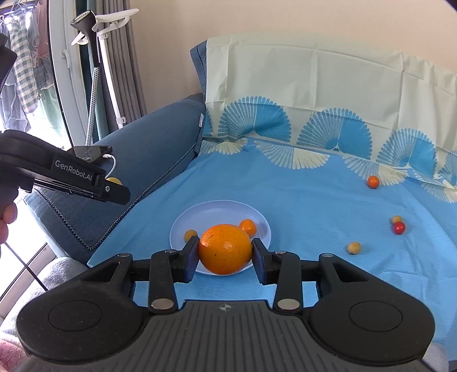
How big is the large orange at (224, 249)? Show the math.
Real span ≈ 3.1 cm
Endpoints: (198, 249), (252, 249)
Apparent span = 252 - 198 = 54 px
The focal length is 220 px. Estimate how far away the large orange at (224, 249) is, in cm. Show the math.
Depth = focal length × real span / apparent span = 220 × 3.1 / 54 = 12.6 cm
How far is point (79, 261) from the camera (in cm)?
33.0
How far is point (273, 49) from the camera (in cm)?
58.3
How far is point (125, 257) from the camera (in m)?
0.088
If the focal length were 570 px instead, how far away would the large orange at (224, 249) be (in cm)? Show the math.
Depth = focal length × real span / apparent span = 570 × 3.1 / 54 = 32.7 cm
